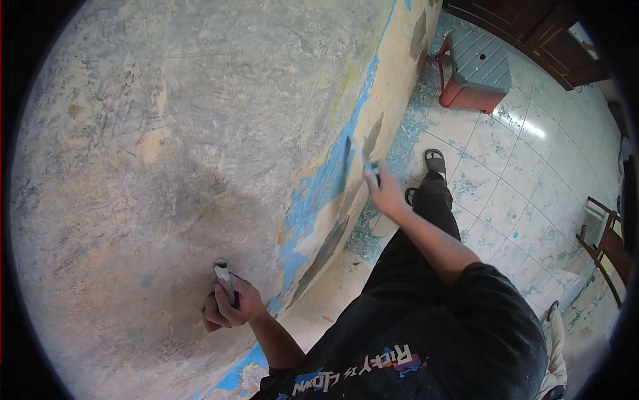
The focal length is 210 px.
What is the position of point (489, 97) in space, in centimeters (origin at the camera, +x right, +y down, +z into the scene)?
(78.8, -52.1, 62.4)

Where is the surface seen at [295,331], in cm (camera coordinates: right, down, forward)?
(-14.3, 62.6, 89.2)

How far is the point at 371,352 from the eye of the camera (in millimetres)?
209

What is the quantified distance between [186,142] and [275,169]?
0.492ft

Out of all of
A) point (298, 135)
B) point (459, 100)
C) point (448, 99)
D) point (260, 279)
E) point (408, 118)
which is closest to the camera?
point (298, 135)

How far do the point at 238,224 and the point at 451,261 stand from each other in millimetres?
382

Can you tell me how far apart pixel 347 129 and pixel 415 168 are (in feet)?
3.017

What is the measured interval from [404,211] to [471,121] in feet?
3.403

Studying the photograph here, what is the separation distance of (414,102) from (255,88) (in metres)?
1.194

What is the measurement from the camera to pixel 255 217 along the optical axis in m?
0.291

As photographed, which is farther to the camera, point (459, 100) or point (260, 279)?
point (459, 100)

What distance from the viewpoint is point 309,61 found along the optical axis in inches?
8.01

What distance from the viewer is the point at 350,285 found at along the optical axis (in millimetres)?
1279

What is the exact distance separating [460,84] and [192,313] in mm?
1095

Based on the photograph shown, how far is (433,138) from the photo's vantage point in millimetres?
1073

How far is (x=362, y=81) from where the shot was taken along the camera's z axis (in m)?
0.357

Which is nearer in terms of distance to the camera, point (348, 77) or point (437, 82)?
point (348, 77)

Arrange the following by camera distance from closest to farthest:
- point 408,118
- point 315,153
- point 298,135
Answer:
point 298,135
point 315,153
point 408,118

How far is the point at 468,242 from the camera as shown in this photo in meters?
1.143

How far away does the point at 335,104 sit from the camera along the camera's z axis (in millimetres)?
322

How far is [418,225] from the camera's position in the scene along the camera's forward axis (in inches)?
15.21

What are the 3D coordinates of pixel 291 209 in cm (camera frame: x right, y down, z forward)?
(-6.3, 0.4, 38.8)

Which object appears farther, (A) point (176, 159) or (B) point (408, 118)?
(B) point (408, 118)
